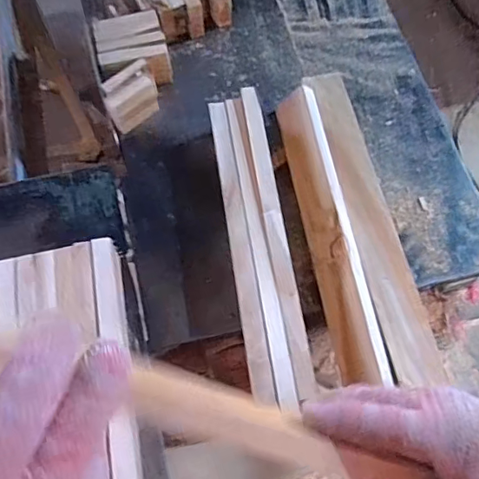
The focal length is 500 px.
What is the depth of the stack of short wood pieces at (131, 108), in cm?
61.6
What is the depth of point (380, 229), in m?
0.541
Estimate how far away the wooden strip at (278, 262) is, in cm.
52.9
